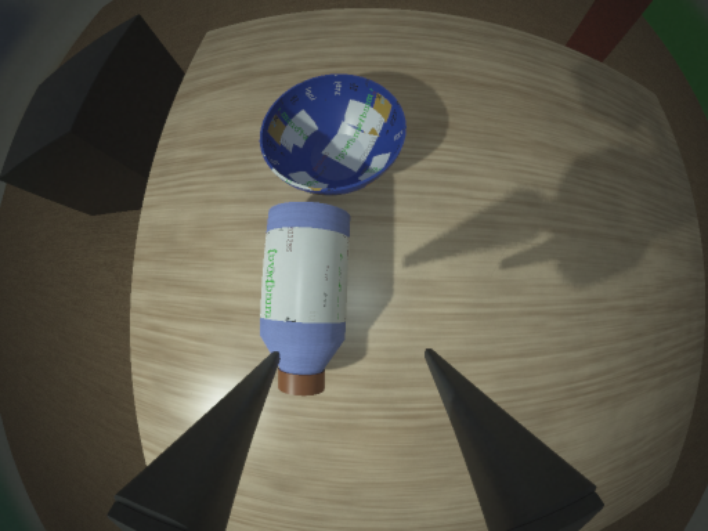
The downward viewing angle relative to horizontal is 82 degrees.
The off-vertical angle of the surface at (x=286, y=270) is 80 degrees.
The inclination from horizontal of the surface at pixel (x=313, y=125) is 48 degrees.
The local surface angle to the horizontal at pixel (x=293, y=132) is 54 degrees.
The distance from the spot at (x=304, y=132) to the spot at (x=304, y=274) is 124 millimeters.
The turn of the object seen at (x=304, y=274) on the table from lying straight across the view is 88 degrees.
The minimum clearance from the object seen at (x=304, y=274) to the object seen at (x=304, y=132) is 9 millimeters.
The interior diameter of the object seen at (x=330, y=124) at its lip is 94 millimeters.
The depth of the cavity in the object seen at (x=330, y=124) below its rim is 44 millimeters.
